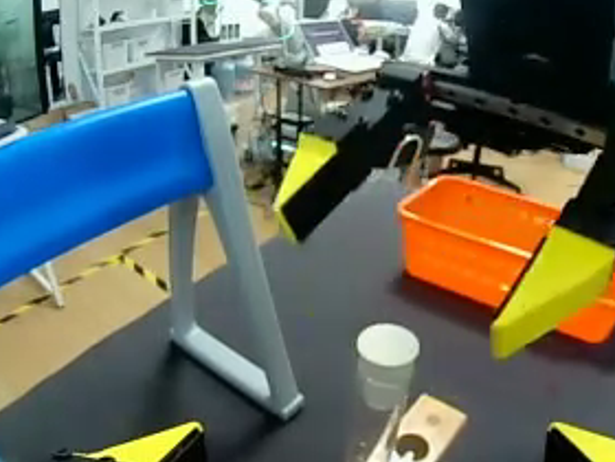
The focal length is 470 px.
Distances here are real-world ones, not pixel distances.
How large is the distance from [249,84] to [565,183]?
3545 millimetres

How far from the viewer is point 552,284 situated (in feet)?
0.414

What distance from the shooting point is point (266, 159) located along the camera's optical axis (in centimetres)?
308.1

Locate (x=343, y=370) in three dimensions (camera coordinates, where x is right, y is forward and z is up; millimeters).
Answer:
(33, 435, -134)

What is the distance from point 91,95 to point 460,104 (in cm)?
474.7

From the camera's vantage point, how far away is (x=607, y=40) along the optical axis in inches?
5.39

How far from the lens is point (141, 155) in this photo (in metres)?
0.274

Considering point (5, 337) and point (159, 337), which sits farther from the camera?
point (5, 337)

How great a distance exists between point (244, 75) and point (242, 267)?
5034 millimetres

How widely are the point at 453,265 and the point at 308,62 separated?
1.797m

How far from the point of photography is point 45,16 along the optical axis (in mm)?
4423

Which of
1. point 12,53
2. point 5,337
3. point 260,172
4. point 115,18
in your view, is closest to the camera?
point 5,337

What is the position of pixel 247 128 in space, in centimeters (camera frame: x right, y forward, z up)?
(-43.3, 321.9, 71.6)

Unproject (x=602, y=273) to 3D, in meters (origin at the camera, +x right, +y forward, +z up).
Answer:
(0.090, 0.123, -0.012)

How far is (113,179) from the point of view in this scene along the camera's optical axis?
0.855 feet

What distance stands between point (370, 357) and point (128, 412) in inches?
12.55

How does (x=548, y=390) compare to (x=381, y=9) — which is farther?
(x=381, y=9)

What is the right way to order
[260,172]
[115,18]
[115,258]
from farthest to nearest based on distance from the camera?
[115,18]
[260,172]
[115,258]

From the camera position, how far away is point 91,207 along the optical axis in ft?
0.825

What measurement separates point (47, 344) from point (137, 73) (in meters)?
3.362

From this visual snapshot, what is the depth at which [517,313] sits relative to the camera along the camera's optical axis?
0.127 m

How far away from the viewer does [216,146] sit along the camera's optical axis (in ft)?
1.015

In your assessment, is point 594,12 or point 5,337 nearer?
point 594,12
